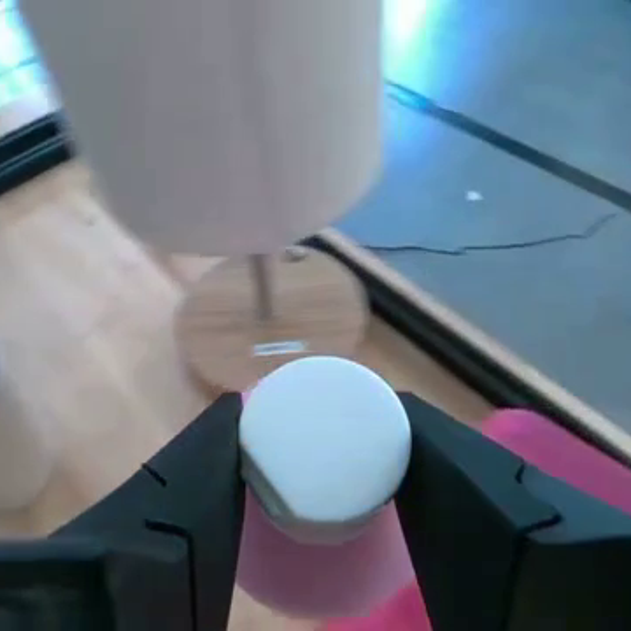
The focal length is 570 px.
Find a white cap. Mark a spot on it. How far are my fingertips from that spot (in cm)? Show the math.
Where the fingertips would meet: at (323, 412), depth ≈ 10.9 cm
White cap: at (325, 423), depth ≈ 8.9 cm
Ahead = object depth − fingertip depth = 8.9 − 10.9 = -2.0 cm
Right of the fingertips ≈ -0.2 cm
Down from the fingertips ≈ -0.2 cm
Straight-line distance = √(ahead² + right² + down²) = √((-2.0)² + (-0.2)² + (-0.2)²) = 2.0 cm
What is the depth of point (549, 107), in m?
2.005
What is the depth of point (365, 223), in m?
1.748
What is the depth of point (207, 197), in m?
0.235
